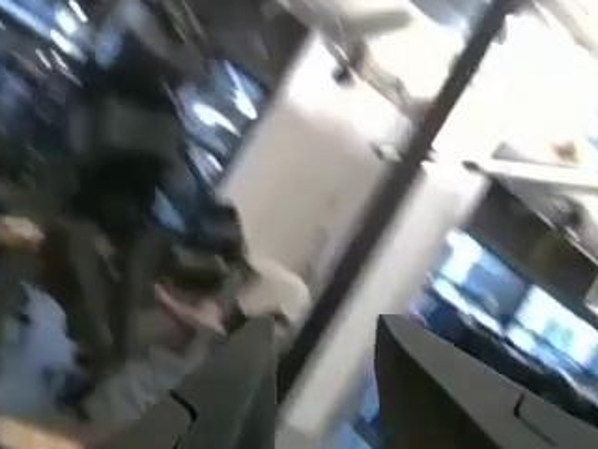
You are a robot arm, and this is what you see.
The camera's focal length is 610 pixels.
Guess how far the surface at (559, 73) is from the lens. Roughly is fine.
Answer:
About 11 feet.
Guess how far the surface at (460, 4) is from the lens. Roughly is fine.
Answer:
About 11 feet.
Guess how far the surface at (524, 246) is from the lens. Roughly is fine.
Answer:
About 16 feet.
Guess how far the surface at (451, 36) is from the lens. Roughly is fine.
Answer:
About 12 feet.
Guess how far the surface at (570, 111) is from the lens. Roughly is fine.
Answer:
About 11 feet.
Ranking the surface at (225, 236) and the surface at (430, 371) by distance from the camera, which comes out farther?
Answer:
The surface at (225, 236).
